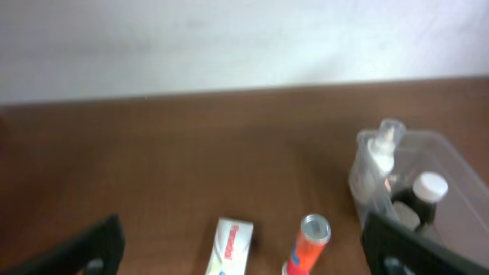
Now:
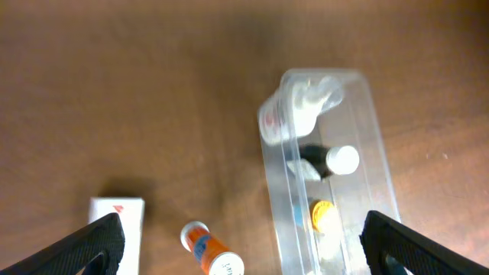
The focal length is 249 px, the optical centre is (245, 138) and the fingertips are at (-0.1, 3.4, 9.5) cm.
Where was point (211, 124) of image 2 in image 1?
[308, 186]
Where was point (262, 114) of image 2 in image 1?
[351, 178]
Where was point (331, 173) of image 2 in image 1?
[429, 209]
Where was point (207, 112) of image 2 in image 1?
[304, 177]
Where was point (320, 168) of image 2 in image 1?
[415, 206]
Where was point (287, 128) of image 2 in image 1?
[370, 172]
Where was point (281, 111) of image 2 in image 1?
[363, 161]
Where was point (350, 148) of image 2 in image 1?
[435, 177]
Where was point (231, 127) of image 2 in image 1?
[325, 189]
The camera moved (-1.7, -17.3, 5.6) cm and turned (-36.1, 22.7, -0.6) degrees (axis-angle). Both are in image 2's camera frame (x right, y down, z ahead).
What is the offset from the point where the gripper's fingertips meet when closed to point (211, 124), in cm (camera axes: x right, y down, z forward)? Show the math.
Same point in image 1: (308, 186)
Lens distortion: small
Corrected for the turn = (308, 186) rotated by (36.1, -22.7, 0.6) degrees = (206, 19)
Disparity in y = 19 − 124 = -105 px
Pixels from centre = 19 − 138 = -119 px
Depth = (focal length × move down − pixels from centre × move ahead) / disparity = (249 × (-17.3) − (-119) × 5.6) / (-105) = (-4307.7 − (-666.4)) / (-105) = -3641.3 / (-105) = 34.7 cm
Right of the camera = (x − centre x) × depth / focal length = (211 − 245) × 34.7 / 249 = -4.7 cm
Down from the camera = (y − centre y) × depth / focal length = (124 − 138) × 34.7 / 249 = -2.0 cm
From the fingertips = (right, down, depth) − fingertips = (-4.7, -2.0, 34.7) − (-0.1, 3.4, 9.5) = (-4.6, -5.4, 25.2) cm
Between the fingers? no
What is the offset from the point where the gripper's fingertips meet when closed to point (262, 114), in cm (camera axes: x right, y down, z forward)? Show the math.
Same point in image 1: (351, 178)
Lens distortion: small
Corrected for the turn = (351, 178) rotated by (36.1, -22.7, 0.6) degrees = (249, 13)
Disparity in y = 13 − 114 = -101 px
Pixels from centre = 13 − 138 = -125 px
Depth = (focal length × move down − pixels from centre × move ahead) / disparity = (249 × (-17.3) − (-125) × 5.6) / (-101) = (-4307.7 − (-700)) / (-101) = -3607.7 / (-101) = 35.7 cm
Right of the camera = (x − centre x) × depth / focal length = (262 − 245) × 35.7 / 249 = 2.4 cm
Down from the camera = (y − centre y) × depth / focal length = (114 − 138) × 35.7 / 249 = -3.4 cm
From the fingertips = (right, down, depth) − fingertips = (2.4, -3.4, 35.7) − (-0.1, 3.4, 9.5) = (2.5, -6.8, 26.2) cm
Between the fingers? no
